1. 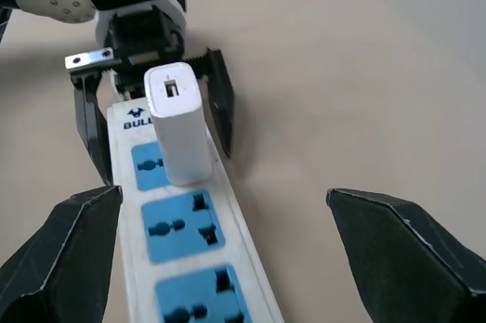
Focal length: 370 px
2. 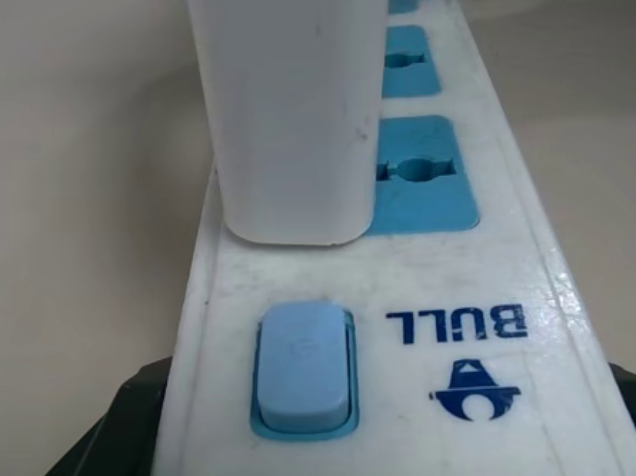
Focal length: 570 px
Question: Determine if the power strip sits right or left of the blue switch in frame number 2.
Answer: Right.

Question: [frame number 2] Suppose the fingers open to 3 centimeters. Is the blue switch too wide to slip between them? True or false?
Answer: False.

